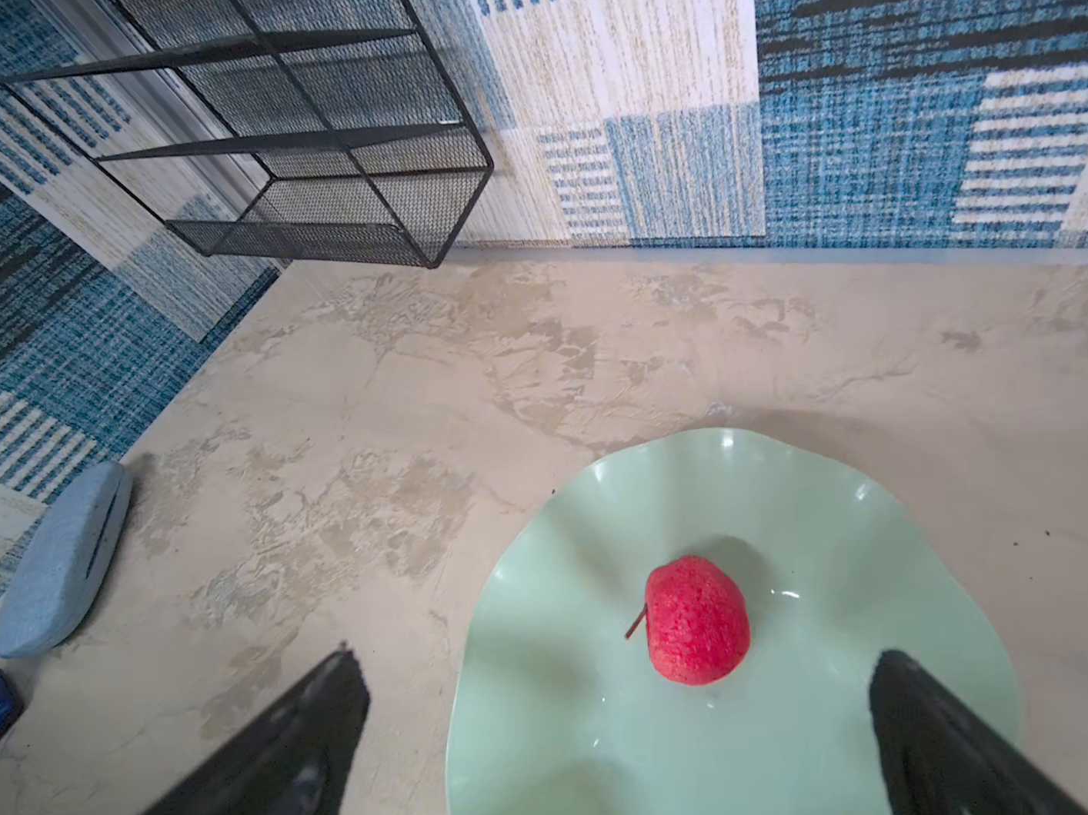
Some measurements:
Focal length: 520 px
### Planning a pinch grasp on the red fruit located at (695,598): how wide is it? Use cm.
4.8 centimetres

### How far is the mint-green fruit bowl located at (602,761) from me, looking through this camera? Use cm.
25.9 centimetres

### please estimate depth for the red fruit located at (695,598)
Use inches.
9.8 inches

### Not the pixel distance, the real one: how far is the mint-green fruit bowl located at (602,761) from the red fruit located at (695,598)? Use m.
0.092 metres

